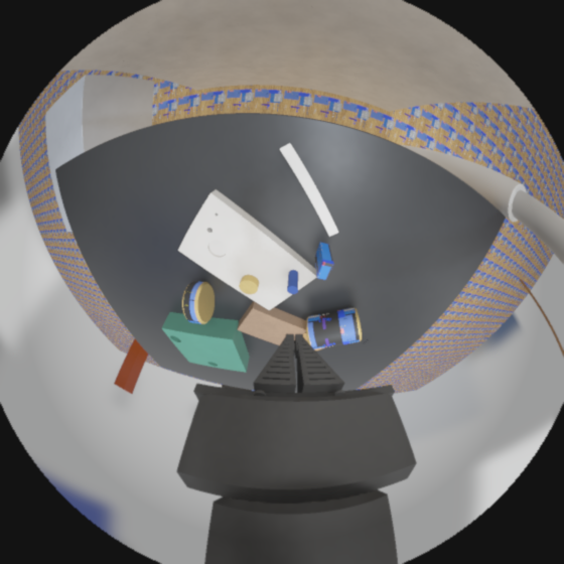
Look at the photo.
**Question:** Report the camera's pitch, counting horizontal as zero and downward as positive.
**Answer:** 48°.

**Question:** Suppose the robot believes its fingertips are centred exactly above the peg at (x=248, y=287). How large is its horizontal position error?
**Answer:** 6 inches.

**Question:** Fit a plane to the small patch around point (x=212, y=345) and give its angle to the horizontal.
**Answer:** 0°.

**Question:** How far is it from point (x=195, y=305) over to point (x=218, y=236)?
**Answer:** 5 inches.

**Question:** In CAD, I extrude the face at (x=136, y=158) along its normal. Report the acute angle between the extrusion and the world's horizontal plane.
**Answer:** 90°.

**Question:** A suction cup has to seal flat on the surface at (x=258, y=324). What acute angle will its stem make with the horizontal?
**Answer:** 90°.

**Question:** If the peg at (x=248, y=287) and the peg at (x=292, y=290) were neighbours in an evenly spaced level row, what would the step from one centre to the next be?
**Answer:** 3 inches.

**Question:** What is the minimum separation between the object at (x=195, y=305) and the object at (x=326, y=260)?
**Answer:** 8 inches.

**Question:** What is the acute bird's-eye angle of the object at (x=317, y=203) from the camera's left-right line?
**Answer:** 59°.

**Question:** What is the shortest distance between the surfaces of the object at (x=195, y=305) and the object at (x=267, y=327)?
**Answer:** 3 inches.

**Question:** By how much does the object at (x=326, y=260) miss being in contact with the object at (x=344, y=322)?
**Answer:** 5 inches.

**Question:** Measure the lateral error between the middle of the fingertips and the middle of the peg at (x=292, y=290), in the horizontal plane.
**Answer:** 4 inches.

